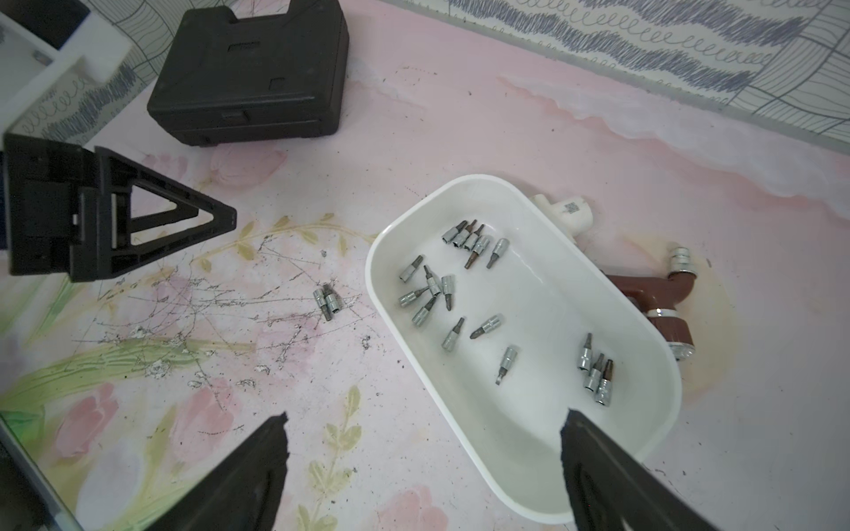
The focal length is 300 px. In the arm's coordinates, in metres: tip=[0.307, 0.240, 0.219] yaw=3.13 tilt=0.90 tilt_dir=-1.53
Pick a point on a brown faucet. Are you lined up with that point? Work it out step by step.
Brown faucet: at (662, 303)
Where the gripper would land if it went straight down: (437, 414)
Error right in the image ≈ 0.206 m
Error up in the image ≈ 0.086 m
Image right, in the arm's axes = (cos(yaw), sin(yaw)) = (cos(3.13), sin(3.13)) = (-1.000, 0.012)
Image up, in the arm's axes = (-sin(yaw), cos(yaw)) = (-0.012, -1.000)
Move = error right * image right + error up * image up = 0.206 * (-1.000, 0.012) + 0.086 * (-0.012, -1.000) = (-0.207, -0.084) m
Target = tip + move = (0.307, 0.240) + (-0.207, -0.084) = (0.100, 0.156) m
Distance to move = sqrt((-0.207)^2 + (-0.084)^2) = 0.223 m
Lined up (within 0.02 m)? 0.223 >= 0.02, so no
